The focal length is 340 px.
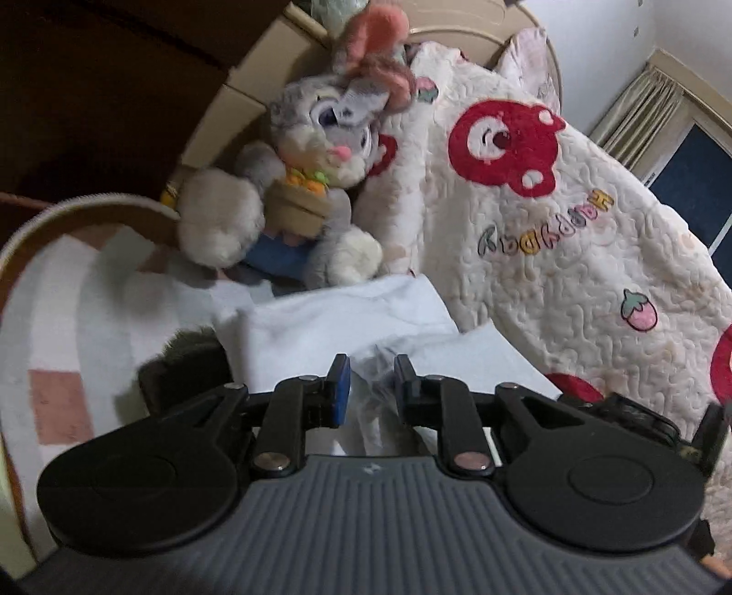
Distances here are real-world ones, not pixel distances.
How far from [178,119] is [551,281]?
1.688 feet

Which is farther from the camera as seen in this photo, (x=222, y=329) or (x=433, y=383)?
(x=222, y=329)

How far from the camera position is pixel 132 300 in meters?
0.313

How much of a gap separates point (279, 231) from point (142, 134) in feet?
0.774

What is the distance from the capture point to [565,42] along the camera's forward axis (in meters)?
1.103

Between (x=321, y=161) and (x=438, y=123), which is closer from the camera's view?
(x=321, y=161)

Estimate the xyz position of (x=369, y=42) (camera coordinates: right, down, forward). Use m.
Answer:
(0.001, -0.373, 0.428)

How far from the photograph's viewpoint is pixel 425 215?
578 millimetres

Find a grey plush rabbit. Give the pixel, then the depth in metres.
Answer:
(315, 150), 0.430 metres

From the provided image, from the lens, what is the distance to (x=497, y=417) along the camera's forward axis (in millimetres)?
86

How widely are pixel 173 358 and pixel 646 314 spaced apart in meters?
0.580

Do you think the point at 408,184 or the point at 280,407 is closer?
the point at 280,407

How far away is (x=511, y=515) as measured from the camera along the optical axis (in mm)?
46

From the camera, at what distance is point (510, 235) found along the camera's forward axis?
505mm

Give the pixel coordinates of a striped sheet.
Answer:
[90, 310]

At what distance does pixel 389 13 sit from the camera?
0.401m

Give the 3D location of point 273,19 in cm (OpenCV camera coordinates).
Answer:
(-8.1, -22.6, 21.7)

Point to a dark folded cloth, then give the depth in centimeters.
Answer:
(182,366), 20.2 centimeters

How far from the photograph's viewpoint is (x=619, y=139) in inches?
63.16

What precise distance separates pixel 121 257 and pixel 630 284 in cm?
65.8

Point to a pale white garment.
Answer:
(349, 320)
